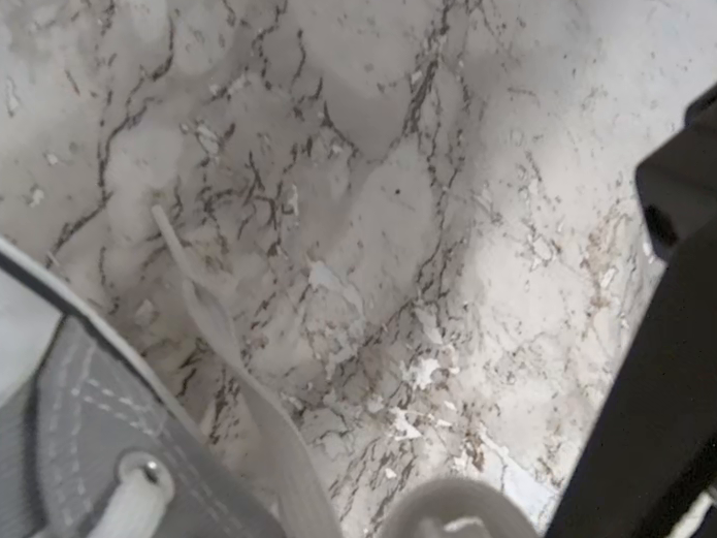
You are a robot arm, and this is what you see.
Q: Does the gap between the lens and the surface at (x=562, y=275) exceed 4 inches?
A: Yep.
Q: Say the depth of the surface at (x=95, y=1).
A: It's about 0.178 metres away.
